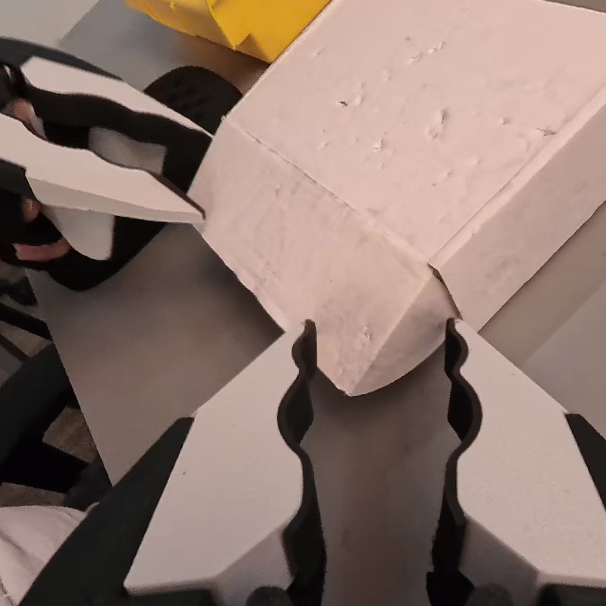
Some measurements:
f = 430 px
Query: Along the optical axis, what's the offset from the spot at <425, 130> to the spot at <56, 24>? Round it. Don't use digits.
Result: two hundred thirty-four centimetres
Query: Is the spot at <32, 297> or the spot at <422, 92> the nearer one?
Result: the spot at <422, 92>
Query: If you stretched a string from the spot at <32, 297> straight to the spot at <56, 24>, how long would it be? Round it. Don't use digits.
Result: one hundred forty-one centimetres
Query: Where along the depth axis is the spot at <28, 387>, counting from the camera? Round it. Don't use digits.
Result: fifty-one centimetres
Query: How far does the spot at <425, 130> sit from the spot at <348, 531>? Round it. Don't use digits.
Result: fifteen centimetres
